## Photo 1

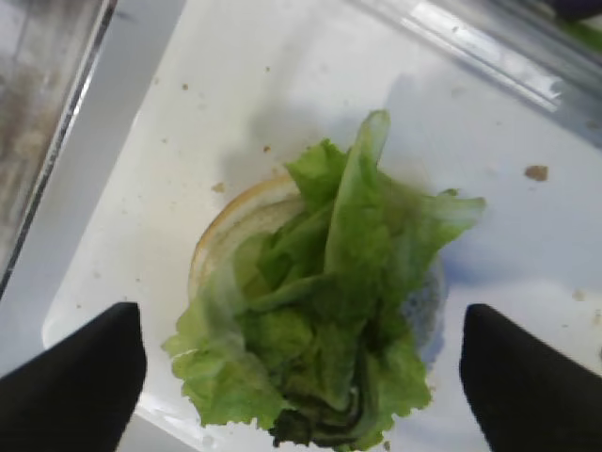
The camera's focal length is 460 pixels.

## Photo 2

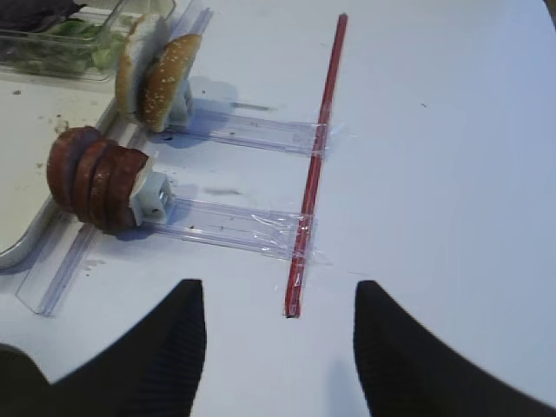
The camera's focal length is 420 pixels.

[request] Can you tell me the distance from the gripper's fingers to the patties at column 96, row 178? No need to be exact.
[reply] The patties at column 96, row 178 is located 0.22 m from the end effector's fingertips.
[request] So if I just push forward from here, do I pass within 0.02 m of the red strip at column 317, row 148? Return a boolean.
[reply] false
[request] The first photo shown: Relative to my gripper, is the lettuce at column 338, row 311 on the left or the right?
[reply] Relative to the end effector, the lettuce at column 338, row 311 falls on the right.
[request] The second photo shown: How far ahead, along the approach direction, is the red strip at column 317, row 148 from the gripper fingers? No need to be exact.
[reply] In the gripper's forward direction, the gap from the tips to the red strip at column 317, row 148 measures 0.29 m.
